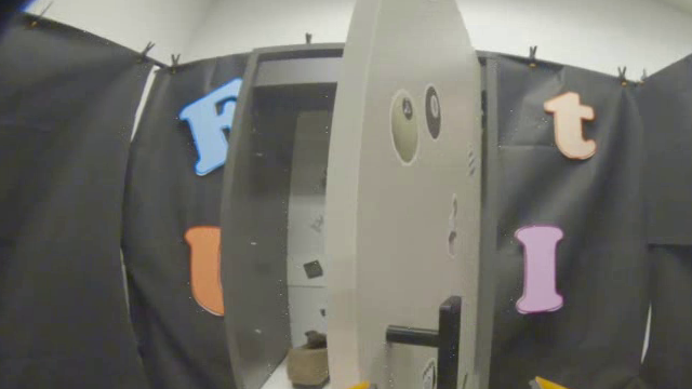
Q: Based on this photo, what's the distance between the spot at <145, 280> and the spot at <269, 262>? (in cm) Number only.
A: 66.9
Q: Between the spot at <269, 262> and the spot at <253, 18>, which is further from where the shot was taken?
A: spot at <253, 18>
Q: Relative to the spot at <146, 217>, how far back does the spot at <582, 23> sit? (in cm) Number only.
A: 18.0
